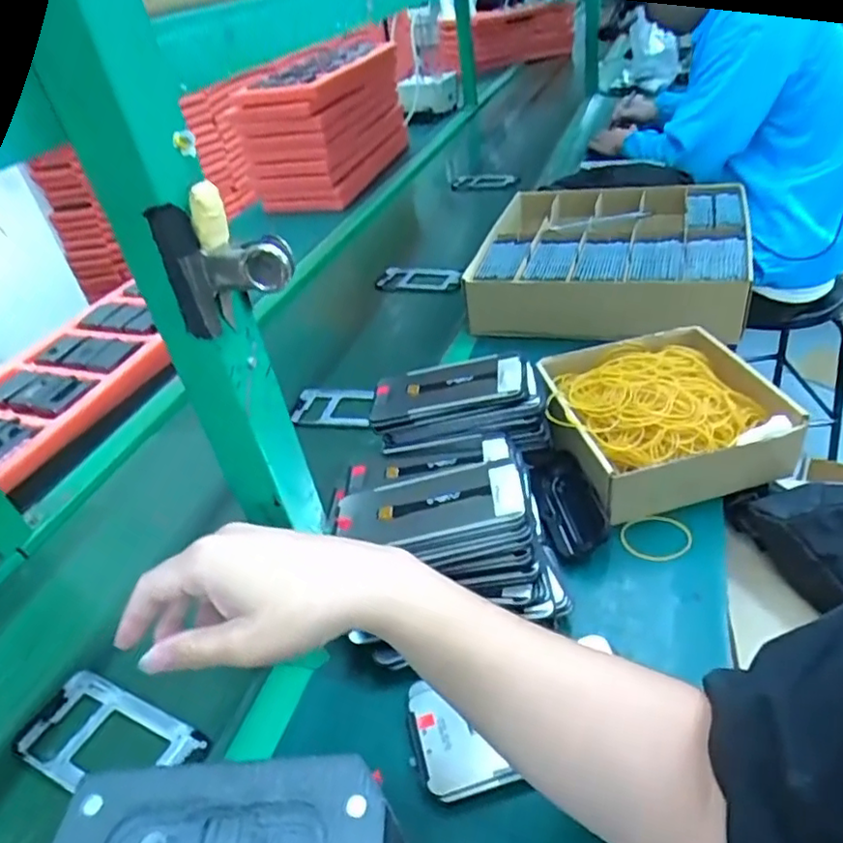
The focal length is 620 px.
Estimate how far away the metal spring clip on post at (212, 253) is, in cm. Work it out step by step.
Opposite edges: (152, 206), (219, 335)
Physical span ≈ 7.9 cm
Span in the image = √((219 - 152)² + (335 - 206)²) = 145 px
Depth = focal length × physical span / span in the image = 620 × 7.9 / 145 = 33.8 cm
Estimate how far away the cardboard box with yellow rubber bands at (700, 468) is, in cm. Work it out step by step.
Opposite edges: (559, 447), (782, 392)
Physical span ≈ 23.0 cm
Span in the image = √((782 - 559)² + (447 - 392)²) = 230 px
Depth = focal length × physical span / span in the image = 620 × 23.0 / 230 = 62.0 cm
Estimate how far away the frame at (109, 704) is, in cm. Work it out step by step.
Opposite edges: (63, 685), (200, 760)
Physical span ≈ 12.4 cm
Span in the image = √((200 - 63)² + (760 - 685)²) = 156 px
Depth = focal length × physical span / span in the image = 620 × 12.4 / 156 = 49.3 cm
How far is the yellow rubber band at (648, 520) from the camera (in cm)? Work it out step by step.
Opposite edges: (619, 539), (693, 539)
Physical span ≈ 6.6 cm
Span in the image = 693 - 619 = 74 px
Depth = focal length × physical span / span in the image = 620 × 6.6 / 74 = 55.3 cm
